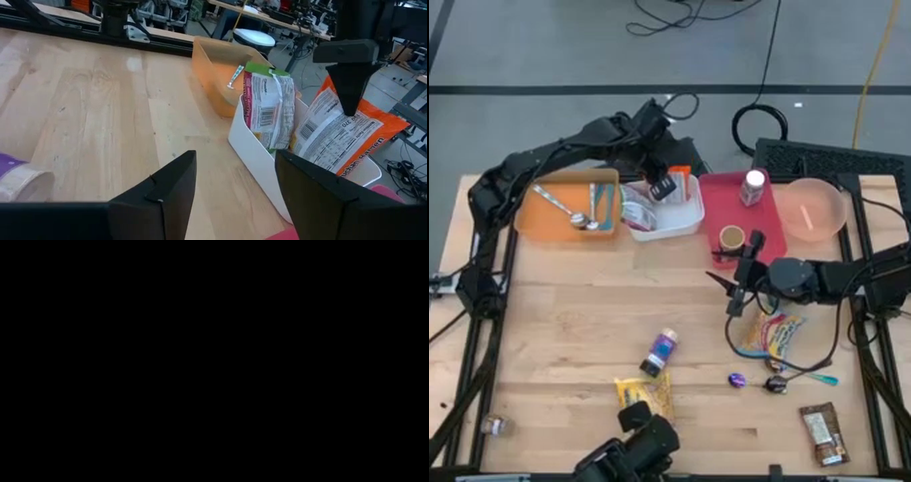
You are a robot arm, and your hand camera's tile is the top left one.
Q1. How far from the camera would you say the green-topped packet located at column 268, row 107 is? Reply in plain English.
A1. Looks like 331 mm.

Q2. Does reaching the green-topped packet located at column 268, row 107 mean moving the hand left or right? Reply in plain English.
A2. Hmm, right.

